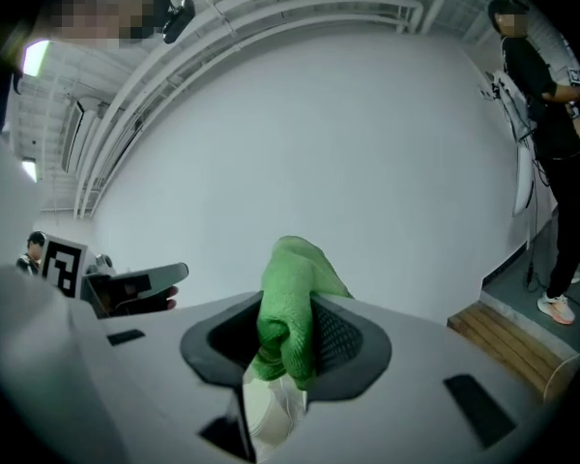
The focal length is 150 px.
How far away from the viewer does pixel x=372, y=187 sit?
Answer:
68.5 centimetres
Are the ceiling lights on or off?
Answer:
The ceiling lights are on.
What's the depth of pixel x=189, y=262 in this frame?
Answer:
99.8 centimetres
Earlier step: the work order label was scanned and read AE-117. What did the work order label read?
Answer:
The work order label read AE-117.
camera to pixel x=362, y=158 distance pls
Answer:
67.4 centimetres
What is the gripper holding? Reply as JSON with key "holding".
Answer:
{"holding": "green cloth"}
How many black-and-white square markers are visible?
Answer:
One black-and-white square marker is visible.
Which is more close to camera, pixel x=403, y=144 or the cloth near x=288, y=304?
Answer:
the cloth near x=288, y=304
